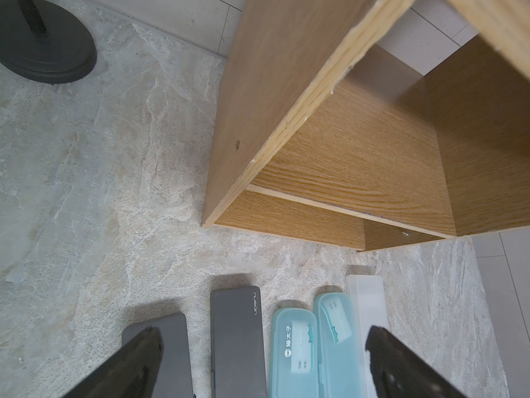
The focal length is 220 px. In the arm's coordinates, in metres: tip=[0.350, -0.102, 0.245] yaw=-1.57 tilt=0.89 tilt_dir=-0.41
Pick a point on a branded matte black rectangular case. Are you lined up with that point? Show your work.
Branded matte black rectangular case: at (238, 364)
Spot straight below the gripper: (189, 304)
Offset right in the image ≈ 0.063 m
Offset up in the image ≈ -0.066 m
Image right, in the arm's axes = (cos(yaw), sin(yaw)) = (cos(-1.57), sin(-1.57)) = (0.001, -1.000)
Image up, in the arm's axes = (-sin(yaw), cos(yaw)) = (1.000, 0.001)
Move = offset right × image right + offset up × image up = 0.063 × (0.001, -1.000) + (-0.066) × (1.000, 0.001) = (-0.066, -0.063) m
Goal = tip + move = (0.350, -0.102) + (-0.066, -0.063) = (0.284, -0.165) m
Length of the move = √((-0.066)² + (-0.063)²) = 0.091 m
Lined up (within 0.02 m)? 0.091 ≥ 0.02, so no
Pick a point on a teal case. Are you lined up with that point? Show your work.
Teal case: at (293, 358)
Spot straight below the gripper: (189, 304)
Offset right in the image ≈ 0.149 m
Offset up in the image ≈ -0.072 m
Image right, in the arm's axes = (cos(yaw), sin(yaw)) = (cos(-1.57), sin(-1.57)) = (0.001, -1.000)
Image up, in the arm's axes = (-sin(yaw), cos(yaw)) = (1.000, 0.001)
Move = offset right × image right + offset up × image up = 0.149 × (0.001, -1.000) + (-0.072) × (1.000, 0.001) = (-0.072, -0.149) m
Goal = tip + move = (0.350, -0.102) + (-0.072, -0.149) = (0.278, -0.251) m
Length of the move = √((-0.072)² + (-0.149)²) = 0.165 m
Lined up (within 0.02 m)? 0.165 ≥ 0.02, so no
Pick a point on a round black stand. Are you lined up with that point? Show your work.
Round black stand: at (37, 39)
Spot straight below the gripper: (189, 304)
Offset right in the image ≈ -0.217 m
Offset up in the image ≈ 0.300 m
Image right, in the arm's axes = (cos(yaw), sin(yaw)) = (cos(-1.57), sin(-1.57)) = (0.001, -1.000)
Image up, in the arm's axes = (-sin(yaw), cos(yaw)) = (1.000, 0.001)
Move = offset right × image right + offset up × image up = -0.217 × (0.001, -1.000) + 0.300 × (1.000, 0.001) = (0.300, 0.217) m
Goal = tip + move = (0.350, -0.102) + (0.300, 0.217) = (0.650, 0.115) m
Length of the move = √(0.300² + 0.217²) = 0.370 m
Lined up (within 0.02 m)? 0.370 ≥ 0.02, so no
